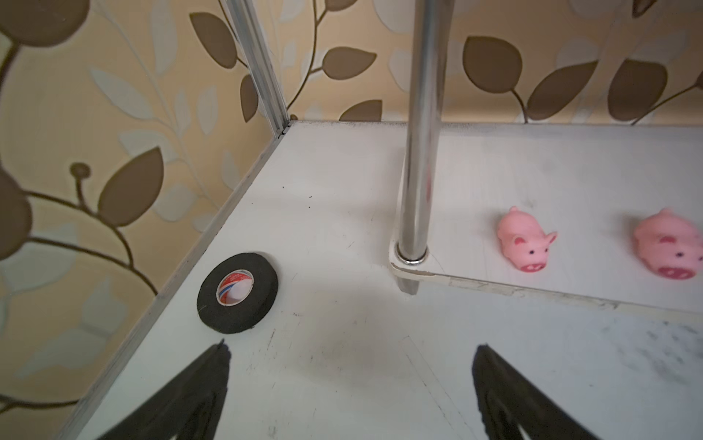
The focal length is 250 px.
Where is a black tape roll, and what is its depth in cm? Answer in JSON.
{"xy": [230, 312], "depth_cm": 26.5}
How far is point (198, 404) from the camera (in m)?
0.078
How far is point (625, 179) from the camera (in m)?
0.247
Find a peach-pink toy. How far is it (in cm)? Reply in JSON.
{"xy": [525, 243], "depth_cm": 19.1}
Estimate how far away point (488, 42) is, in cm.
38.9
